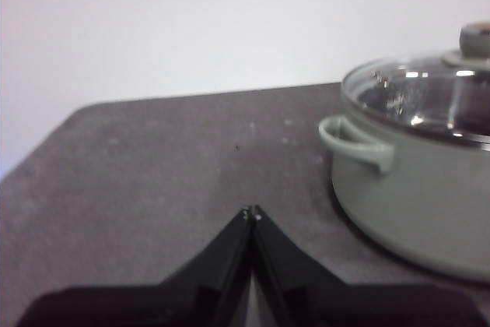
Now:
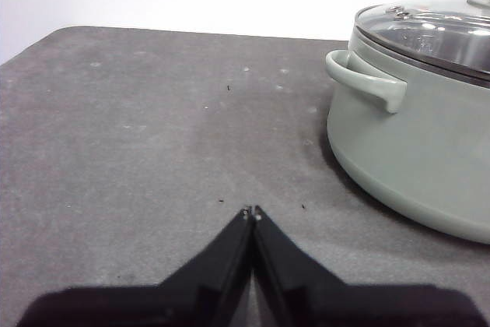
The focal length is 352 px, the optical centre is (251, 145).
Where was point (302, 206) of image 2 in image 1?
hidden
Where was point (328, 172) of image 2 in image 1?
[339, 225]
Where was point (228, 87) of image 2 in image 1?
[236, 147]
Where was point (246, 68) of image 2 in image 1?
[252, 125]
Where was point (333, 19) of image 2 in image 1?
[329, 63]
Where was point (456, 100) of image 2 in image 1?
[440, 160]
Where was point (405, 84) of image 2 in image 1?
[393, 149]
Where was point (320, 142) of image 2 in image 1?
[328, 193]
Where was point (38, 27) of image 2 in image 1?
[58, 109]
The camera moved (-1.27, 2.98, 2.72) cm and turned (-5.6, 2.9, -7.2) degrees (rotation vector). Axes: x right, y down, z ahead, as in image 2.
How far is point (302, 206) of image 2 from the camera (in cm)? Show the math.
Match in image 1: hidden, so can't triangulate
Estimated depth: about 31.1 cm
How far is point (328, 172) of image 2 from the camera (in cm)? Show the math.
Match in image 1: (339, 225)
Lens distortion: small
Corrected for the turn = (339, 225) rotated by (5.6, -2.9, 7.2) degrees = (311, 198)
Shift in y = 198 - 172 = 26 px
Pixels from centre = 198 - 145 = 53 px
Depth = (focal length * move down - pixels from centre * move ahead) / shift = (352 * 2.98 - 53 * 2.72) / 26 = (1048.96 - 144.16) / 26 = 904.8 / 26 = 34.8 cm
